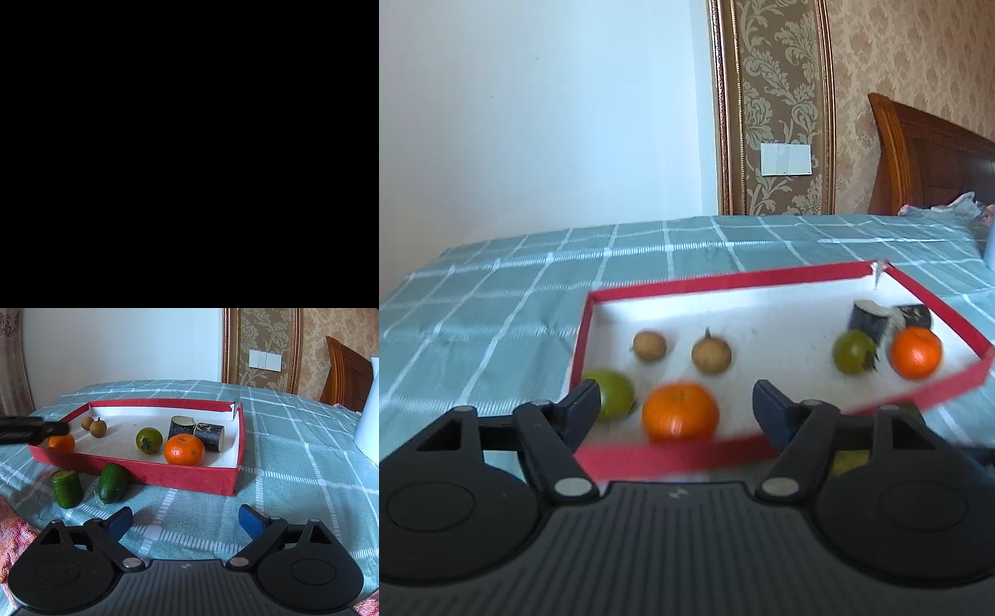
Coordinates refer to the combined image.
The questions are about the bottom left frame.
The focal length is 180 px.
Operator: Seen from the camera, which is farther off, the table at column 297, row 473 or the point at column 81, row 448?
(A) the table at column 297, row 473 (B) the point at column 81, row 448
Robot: B
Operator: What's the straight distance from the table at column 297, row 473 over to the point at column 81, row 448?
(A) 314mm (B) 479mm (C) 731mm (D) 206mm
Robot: A
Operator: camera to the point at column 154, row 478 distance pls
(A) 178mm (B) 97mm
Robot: A
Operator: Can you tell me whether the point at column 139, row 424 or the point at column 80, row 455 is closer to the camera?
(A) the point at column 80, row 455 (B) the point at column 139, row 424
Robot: A
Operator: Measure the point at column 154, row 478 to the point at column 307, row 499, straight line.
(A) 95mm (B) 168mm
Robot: B
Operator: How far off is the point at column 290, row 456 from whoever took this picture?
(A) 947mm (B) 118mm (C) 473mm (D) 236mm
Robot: D
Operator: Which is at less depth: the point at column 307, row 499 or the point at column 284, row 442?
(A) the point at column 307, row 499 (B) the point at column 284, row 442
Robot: A
